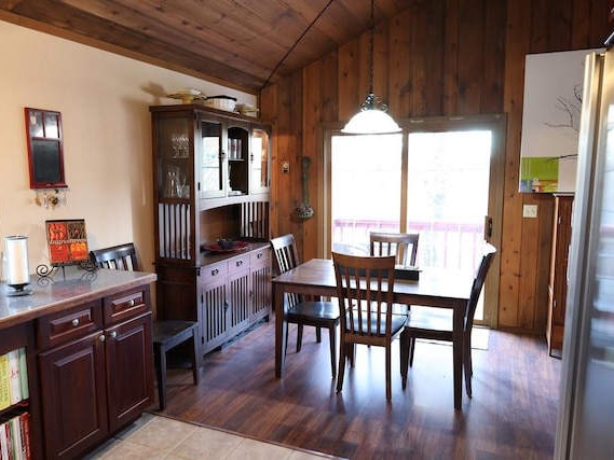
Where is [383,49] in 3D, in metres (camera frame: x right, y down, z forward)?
(0.75, -1.79, 4.61)

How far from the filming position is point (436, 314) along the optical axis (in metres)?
3.45

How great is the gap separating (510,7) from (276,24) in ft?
6.89

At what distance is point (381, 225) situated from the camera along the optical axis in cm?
494

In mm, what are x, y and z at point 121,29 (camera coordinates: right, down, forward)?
(-1229, -1329, 3059)

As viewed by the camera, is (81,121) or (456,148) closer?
(81,121)

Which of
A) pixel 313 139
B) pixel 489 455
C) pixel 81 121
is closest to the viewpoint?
pixel 489 455

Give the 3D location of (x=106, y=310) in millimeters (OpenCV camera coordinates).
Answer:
(-1056, 426, 2428)

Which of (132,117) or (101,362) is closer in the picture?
(101,362)

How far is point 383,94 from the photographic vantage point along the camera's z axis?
15.2ft

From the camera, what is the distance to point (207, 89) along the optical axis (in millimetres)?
4254

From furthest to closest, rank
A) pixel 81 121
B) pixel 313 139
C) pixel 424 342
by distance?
pixel 313 139, pixel 424 342, pixel 81 121

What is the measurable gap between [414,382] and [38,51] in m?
3.23

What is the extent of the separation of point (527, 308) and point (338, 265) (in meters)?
2.42

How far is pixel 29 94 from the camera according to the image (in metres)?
2.64

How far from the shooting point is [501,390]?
325cm

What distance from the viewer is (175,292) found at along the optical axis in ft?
11.8

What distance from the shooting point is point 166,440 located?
260 cm

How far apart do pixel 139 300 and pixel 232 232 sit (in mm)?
2102

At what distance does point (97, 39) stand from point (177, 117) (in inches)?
28.7

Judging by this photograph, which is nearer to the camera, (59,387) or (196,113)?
(59,387)

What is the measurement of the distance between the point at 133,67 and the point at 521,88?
330cm

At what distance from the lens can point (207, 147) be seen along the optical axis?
3.67 meters
